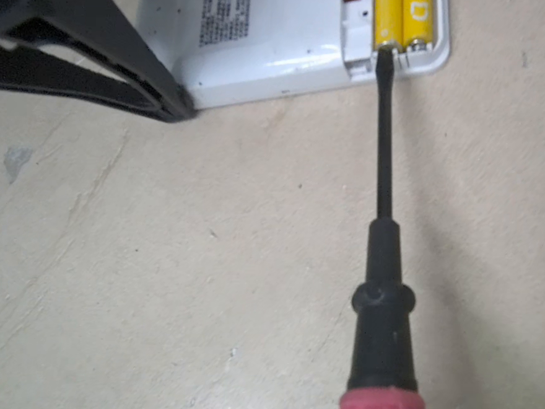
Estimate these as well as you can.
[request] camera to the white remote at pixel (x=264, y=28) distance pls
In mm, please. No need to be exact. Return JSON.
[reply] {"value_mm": 165}
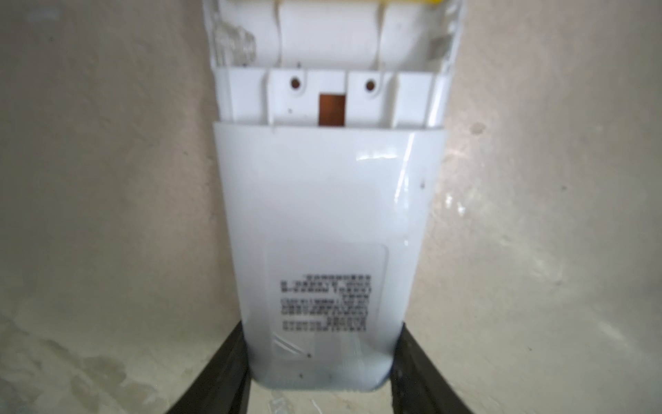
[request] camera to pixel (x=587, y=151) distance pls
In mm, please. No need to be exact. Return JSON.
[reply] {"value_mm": 66}
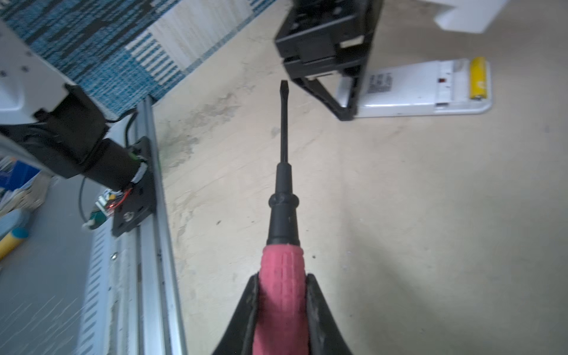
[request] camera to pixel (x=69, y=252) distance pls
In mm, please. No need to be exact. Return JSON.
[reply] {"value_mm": 318}
